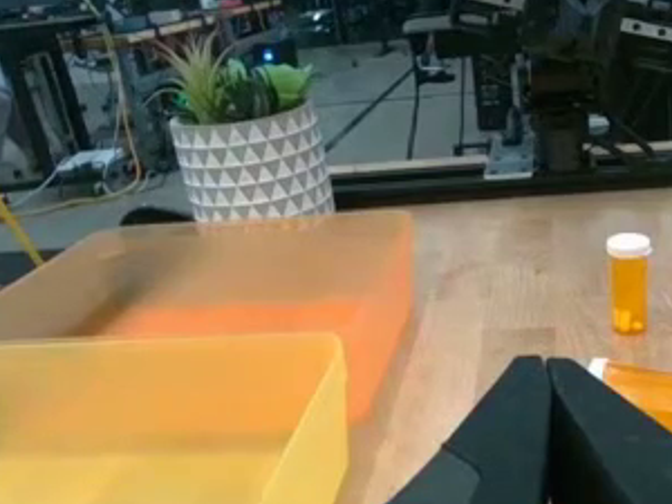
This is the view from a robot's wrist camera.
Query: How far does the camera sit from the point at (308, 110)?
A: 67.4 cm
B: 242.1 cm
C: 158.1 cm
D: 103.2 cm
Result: A
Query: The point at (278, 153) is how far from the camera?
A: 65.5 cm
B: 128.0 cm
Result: A
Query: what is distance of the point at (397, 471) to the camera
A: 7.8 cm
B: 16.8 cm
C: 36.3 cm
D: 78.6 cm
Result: C
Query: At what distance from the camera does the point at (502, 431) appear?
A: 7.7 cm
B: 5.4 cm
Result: A
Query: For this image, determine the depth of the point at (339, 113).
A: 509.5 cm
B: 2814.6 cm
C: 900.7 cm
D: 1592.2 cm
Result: A
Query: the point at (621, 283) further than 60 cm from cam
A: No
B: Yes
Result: A
